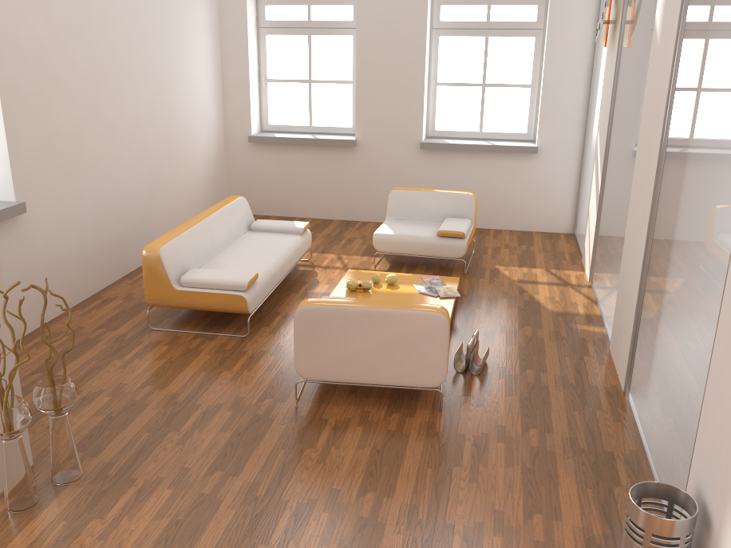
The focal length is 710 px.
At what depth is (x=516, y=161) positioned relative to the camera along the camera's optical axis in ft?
26.9

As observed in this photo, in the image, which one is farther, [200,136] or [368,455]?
[200,136]

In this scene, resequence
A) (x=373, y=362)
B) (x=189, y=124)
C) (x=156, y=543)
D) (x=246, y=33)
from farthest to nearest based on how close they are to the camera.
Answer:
(x=246, y=33) → (x=189, y=124) → (x=373, y=362) → (x=156, y=543)

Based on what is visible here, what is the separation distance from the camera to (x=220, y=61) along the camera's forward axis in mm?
8490

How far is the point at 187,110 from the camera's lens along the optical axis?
25.2 ft

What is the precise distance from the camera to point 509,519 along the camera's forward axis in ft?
10.8

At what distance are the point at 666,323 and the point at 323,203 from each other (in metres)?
5.66

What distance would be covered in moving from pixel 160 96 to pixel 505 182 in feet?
13.0

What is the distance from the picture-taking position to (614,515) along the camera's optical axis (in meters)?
3.35

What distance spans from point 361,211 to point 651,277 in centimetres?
502

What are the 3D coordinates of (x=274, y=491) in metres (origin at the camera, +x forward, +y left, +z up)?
(3.48, 0.45, -1.08)

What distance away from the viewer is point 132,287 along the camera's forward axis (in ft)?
20.7

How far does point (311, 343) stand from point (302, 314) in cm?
19

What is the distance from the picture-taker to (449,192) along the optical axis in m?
7.25

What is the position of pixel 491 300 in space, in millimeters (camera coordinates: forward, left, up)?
(6134, -1086, -228)

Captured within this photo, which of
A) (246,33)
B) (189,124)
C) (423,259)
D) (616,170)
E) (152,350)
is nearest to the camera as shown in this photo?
(152,350)

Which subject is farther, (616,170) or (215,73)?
(215,73)

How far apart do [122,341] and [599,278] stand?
393 centimetres

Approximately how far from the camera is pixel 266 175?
8.84 metres

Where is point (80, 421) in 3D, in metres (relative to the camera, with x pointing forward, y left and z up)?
(4.08, 1.66, -0.86)

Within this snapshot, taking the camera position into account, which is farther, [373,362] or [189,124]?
[189,124]

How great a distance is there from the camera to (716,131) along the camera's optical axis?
10.0 ft

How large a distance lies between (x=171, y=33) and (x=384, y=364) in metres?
4.76
